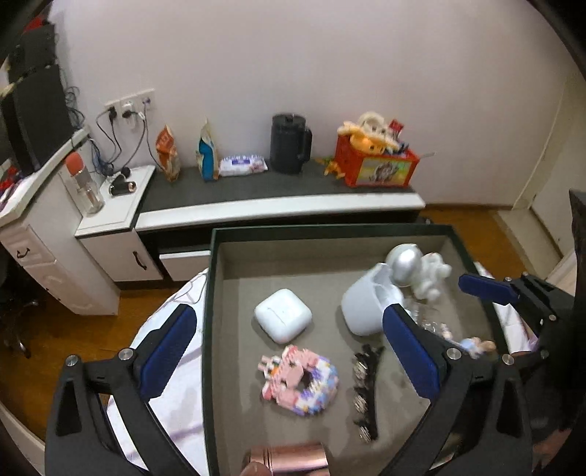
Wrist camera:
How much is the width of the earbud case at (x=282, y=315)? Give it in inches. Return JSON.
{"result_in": 1.7}
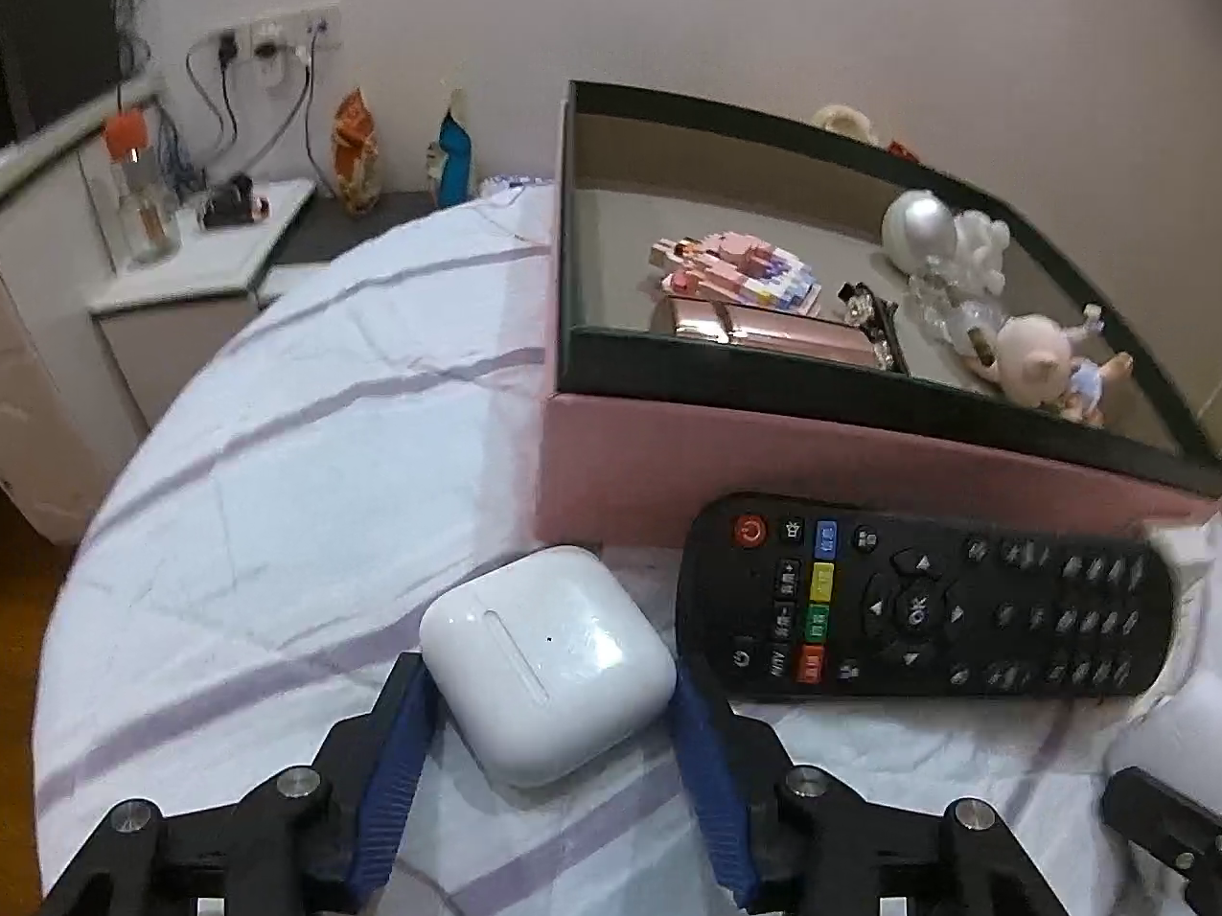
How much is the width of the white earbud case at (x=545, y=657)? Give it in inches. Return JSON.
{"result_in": 1.6}
